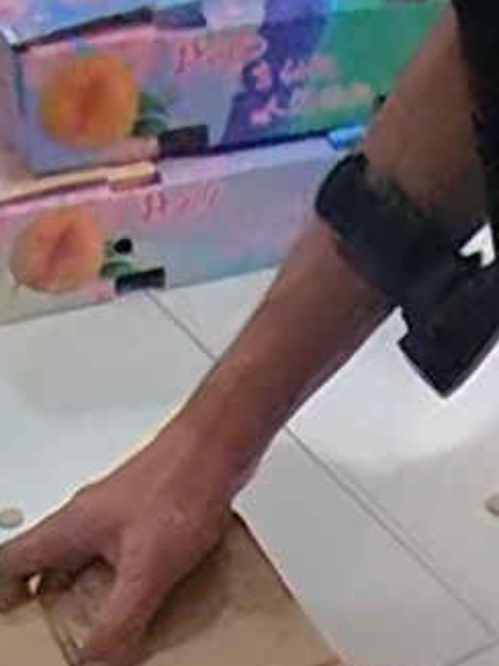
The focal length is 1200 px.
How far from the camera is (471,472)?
710mm

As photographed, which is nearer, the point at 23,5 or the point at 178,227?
the point at 23,5

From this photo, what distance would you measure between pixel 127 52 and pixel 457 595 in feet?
1.314

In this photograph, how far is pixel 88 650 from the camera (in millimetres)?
493

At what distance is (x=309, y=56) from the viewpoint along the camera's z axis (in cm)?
85.7

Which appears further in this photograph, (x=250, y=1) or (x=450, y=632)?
(x=250, y=1)

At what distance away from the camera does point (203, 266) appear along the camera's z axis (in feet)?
2.908

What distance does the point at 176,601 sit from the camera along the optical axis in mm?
507

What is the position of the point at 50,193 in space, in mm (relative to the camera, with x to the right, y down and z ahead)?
(-133, -92, 812)

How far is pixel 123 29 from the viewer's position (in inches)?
30.77

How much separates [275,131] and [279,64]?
0.048 metres

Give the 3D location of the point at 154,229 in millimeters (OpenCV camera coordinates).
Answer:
(-67, -72, 861)

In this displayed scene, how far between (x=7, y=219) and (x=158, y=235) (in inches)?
4.45

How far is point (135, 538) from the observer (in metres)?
0.508

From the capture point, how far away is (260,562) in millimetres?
523

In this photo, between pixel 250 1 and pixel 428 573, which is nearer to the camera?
pixel 428 573

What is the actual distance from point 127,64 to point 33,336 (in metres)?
0.196

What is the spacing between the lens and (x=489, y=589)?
69.6 cm

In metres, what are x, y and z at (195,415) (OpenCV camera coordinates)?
(-0.024, 0.037, 0.532)

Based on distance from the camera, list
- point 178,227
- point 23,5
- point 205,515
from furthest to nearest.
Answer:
1. point 178,227
2. point 23,5
3. point 205,515

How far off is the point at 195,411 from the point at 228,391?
0.017m

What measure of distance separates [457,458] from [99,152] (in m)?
0.315

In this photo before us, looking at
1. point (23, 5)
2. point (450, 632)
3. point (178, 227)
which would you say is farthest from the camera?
point (178, 227)
